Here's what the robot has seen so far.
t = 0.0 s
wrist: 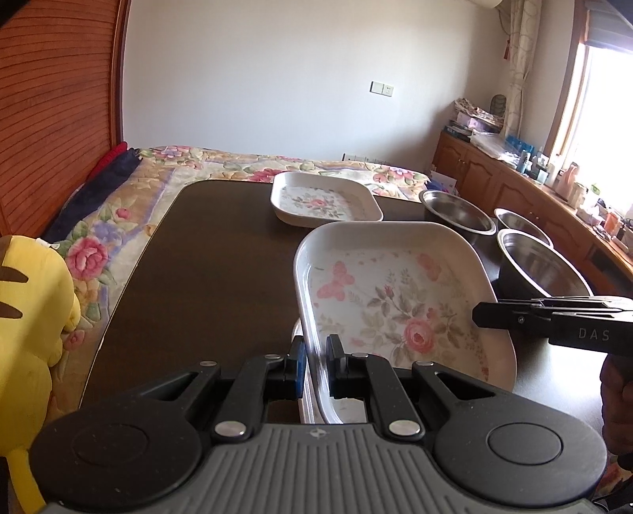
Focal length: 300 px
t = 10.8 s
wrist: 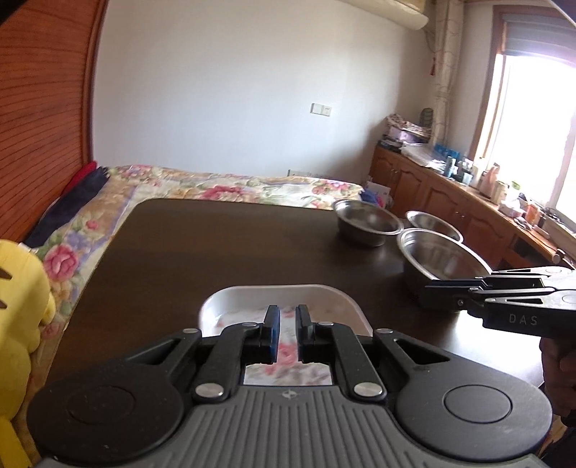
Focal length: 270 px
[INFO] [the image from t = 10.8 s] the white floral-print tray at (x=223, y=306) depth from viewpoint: 0.24 metres.
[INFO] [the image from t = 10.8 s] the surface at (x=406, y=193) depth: 1.87 metres.
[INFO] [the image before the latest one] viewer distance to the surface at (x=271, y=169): 1.21 metres.
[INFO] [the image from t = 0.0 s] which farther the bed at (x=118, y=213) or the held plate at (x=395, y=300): The bed.
